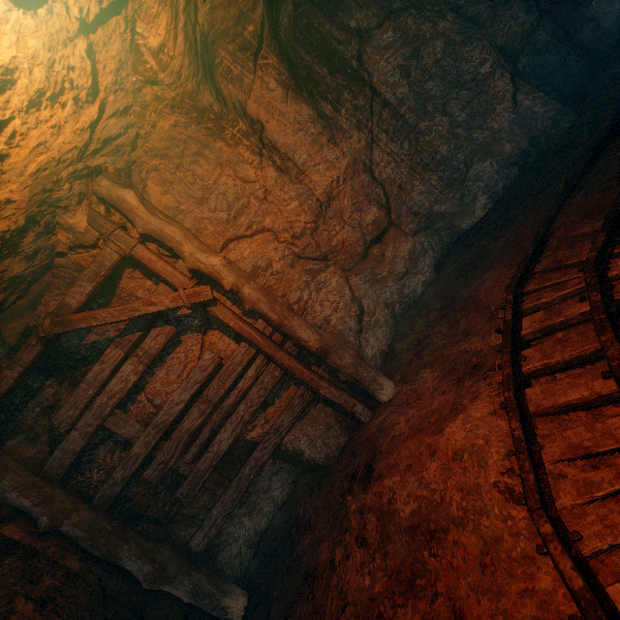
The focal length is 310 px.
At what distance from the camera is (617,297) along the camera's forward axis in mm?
2348

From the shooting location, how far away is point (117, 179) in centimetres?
370

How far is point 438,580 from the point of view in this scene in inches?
86.0

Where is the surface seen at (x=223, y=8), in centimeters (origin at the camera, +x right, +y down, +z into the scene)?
(-93, -325, 334)

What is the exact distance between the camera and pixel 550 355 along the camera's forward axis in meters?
2.50

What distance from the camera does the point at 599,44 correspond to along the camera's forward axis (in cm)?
495

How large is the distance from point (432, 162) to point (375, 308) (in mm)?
2710

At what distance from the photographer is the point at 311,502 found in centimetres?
410

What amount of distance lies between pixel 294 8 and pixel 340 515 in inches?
262

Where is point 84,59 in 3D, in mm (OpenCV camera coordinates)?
(-1880, -2091, 2588)

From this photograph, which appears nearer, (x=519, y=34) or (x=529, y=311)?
(x=529, y=311)

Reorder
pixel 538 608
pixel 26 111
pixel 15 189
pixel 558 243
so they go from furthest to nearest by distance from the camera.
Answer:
pixel 558 243
pixel 15 189
pixel 26 111
pixel 538 608

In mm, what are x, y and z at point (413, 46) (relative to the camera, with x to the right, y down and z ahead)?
(1659, -4229, 4984)

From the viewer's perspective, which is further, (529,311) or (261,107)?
(261,107)

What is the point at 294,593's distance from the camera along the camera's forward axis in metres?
3.44

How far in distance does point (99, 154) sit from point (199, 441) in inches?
144

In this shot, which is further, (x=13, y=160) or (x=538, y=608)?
(x=13, y=160)

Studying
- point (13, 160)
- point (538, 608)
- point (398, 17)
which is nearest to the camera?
point (538, 608)

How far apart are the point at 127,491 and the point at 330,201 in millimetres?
4999

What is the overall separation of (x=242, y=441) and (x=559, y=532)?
3.64 meters

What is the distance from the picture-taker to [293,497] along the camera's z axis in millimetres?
4766

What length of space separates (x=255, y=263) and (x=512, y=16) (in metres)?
6.08

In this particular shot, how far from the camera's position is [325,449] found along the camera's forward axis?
14.1 feet
